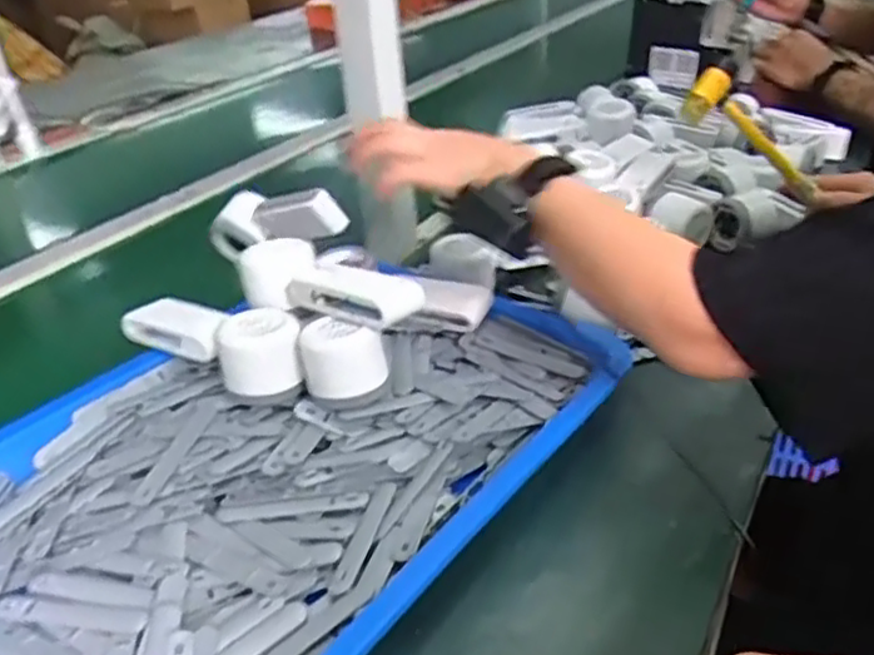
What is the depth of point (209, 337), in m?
0.568
